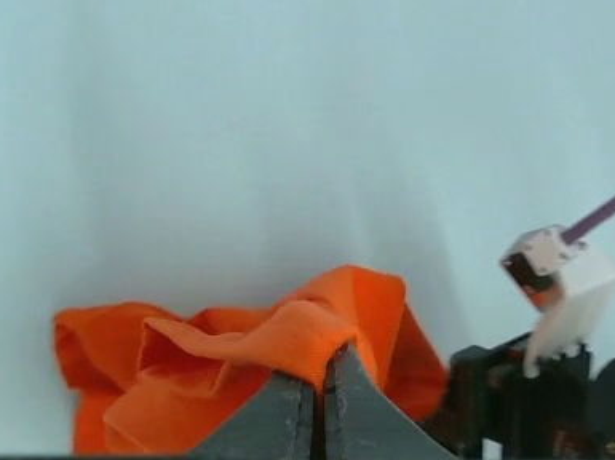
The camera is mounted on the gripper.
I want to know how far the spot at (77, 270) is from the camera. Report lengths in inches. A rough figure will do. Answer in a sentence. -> Relative to the camera, the spot at (77, 270) sits at a depth of 18 inches.
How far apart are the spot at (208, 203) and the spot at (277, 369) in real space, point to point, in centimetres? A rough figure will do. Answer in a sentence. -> Between the spot at (208, 203) and the spot at (277, 369), the distance is 40 centimetres.
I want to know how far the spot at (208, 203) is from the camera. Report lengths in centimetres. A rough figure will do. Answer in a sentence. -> The camera sees the spot at (208, 203) at a depth of 50 centimetres.
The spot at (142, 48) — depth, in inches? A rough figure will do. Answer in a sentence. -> The z-distance from the camera to the spot at (142, 48) is 21 inches.
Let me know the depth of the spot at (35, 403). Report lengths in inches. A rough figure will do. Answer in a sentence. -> The depth of the spot at (35, 403) is 17 inches.
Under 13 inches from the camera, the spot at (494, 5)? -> No
